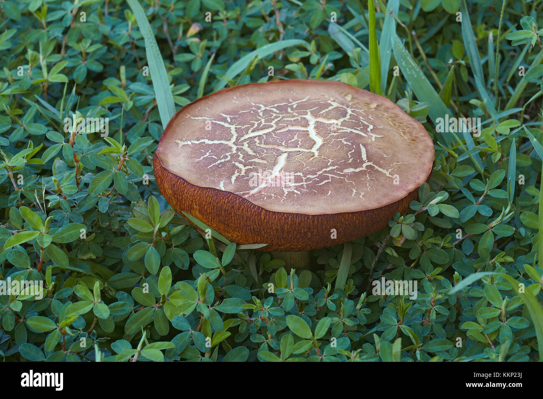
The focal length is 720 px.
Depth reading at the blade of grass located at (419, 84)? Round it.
I'd say 0.41 m.
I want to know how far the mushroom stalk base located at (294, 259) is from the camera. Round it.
About 0.37 m.
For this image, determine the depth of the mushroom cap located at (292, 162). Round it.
Its depth is about 0.33 m.
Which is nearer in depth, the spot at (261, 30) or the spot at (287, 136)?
The spot at (287, 136).
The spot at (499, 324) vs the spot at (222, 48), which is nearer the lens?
The spot at (499, 324), by the look of it.
